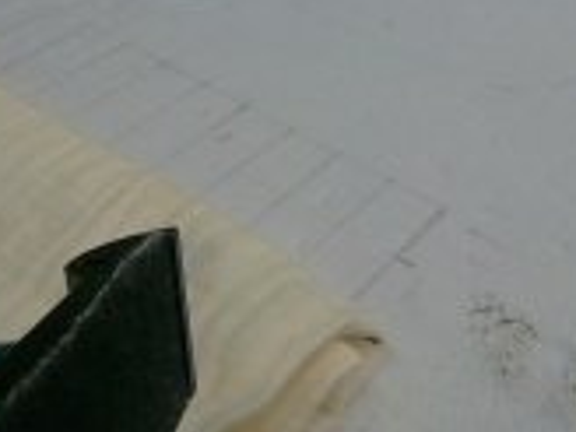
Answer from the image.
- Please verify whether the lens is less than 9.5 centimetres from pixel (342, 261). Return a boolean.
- false
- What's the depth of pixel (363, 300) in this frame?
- roughly 19.6 centimetres
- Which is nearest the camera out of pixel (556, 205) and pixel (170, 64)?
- pixel (556, 205)
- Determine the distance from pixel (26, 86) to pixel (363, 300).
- roughly 14.4 centimetres
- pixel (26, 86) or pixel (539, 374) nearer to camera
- pixel (539, 374)
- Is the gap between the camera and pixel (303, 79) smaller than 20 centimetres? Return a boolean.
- false
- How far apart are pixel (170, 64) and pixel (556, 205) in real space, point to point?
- roughly 14.1 centimetres
